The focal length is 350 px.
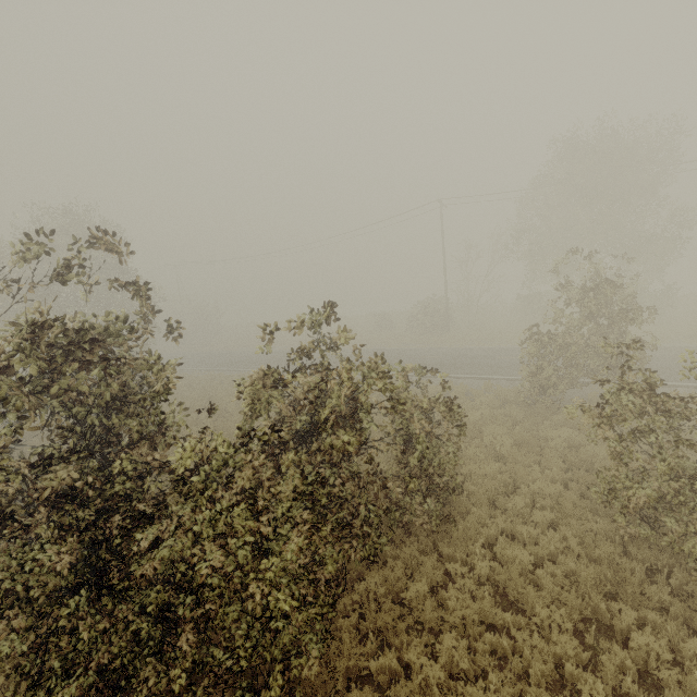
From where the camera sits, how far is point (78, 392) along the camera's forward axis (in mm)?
5633

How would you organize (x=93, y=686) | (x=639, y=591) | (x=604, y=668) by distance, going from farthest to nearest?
(x=639, y=591) → (x=604, y=668) → (x=93, y=686)

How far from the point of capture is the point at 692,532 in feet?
20.3

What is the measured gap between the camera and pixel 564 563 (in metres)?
7.12

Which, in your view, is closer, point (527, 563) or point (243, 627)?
point (243, 627)

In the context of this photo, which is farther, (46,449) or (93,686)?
(46,449)

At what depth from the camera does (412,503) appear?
8062 mm

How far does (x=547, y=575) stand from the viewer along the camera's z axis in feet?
22.1

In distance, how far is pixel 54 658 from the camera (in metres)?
4.50

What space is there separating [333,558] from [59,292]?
28.3 metres

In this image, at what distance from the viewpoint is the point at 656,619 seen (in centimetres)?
590

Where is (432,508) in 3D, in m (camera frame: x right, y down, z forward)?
(1.88, 3.56, 7.77)

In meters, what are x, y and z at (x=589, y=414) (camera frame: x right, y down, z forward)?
(4.82, 1.32, 6.96)

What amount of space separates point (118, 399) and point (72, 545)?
252cm

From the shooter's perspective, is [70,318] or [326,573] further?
[70,318]

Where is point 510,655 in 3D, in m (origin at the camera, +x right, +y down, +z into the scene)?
(2.66, 5.04, 5.73)

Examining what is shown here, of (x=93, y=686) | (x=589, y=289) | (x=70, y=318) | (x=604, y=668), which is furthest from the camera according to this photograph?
(x=589, y=289)

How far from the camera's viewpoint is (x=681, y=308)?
95.7ft

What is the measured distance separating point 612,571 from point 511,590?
1.92 metres

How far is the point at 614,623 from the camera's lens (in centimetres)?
577
